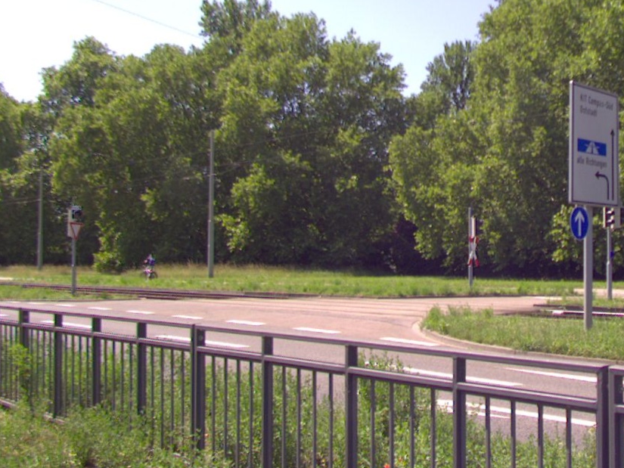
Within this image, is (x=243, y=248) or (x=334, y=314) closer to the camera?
(x=334, y=314)

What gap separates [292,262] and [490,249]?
64.3 ft

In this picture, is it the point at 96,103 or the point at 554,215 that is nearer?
the point at 554,215

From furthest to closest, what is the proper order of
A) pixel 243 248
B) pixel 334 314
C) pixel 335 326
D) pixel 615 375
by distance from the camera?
pixel 243 248 → pixel 334 314 → pixel 335 326 → pixel 615 375

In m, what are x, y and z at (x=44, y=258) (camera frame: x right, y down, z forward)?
(-27.63, 2.53, 86.89)

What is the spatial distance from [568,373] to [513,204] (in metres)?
43.5

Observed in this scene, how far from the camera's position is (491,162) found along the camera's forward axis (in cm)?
5760

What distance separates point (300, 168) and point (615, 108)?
51610mm

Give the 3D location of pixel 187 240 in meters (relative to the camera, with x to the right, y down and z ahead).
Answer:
(-10.47, 0.63, 69.28)

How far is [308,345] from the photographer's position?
571 inches

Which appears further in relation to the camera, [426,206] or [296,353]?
[426,206]

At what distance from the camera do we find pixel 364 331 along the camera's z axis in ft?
56.3

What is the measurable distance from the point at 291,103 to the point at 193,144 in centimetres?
1065

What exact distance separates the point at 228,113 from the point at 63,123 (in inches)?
647

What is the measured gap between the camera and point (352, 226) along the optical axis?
210 feet

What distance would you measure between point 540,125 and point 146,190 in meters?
39.2

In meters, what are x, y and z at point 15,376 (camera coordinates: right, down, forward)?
(-2.80, 1.35, 7.98)

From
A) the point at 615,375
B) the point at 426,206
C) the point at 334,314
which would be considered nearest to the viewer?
the point at 615,375

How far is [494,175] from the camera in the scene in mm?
47175

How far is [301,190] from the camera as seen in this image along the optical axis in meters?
65.0

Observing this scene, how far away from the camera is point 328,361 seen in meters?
11.7

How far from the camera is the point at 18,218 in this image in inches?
3390

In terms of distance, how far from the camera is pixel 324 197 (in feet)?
215
